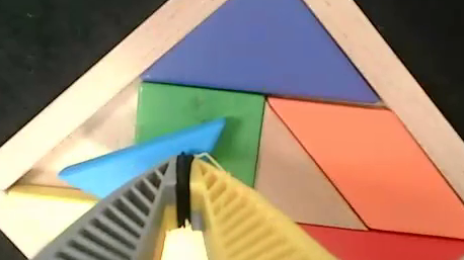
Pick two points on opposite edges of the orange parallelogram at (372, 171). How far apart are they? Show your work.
Physical size ~ 2.4 cm
Edge pixels: (343, 196), (413, 139)
Apparent size = sqrt((413 - 343)**2 + (196 - 139)**2) = 90 px
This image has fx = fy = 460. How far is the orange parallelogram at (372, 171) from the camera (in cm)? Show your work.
Distance = focal length * physical size / apparent size = 460 * 2.4 / 90 = 12.3 cm
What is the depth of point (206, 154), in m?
0.12
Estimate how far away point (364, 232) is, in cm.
13.0
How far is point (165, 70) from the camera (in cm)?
12.2
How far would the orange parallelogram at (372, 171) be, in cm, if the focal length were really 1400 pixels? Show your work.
Distance = focal length * physical size / apparent size = 1400 * 2.4 / 90 = 37.3 cm
